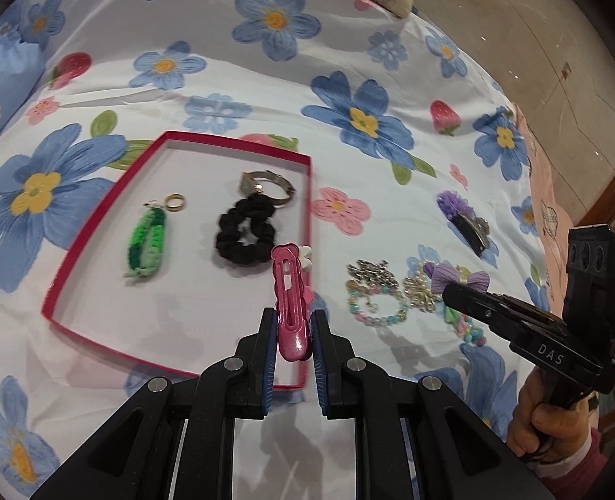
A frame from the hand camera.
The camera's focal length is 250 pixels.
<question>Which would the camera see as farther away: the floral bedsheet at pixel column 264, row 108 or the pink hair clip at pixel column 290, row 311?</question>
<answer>the floral bedsheet</answer>
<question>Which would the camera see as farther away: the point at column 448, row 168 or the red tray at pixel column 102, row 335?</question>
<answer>the point at column 448, row 168</answer>
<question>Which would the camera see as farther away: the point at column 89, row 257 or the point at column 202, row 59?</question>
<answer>the point at column 202, row 59</answer>
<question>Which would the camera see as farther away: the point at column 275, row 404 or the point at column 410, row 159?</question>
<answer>the point at column 410, row 159</answer>
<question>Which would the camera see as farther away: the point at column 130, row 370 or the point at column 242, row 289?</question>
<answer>the point at column 242, row 289</answer>
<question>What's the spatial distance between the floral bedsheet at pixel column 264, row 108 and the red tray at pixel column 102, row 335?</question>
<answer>40.5 centimeters</answer>
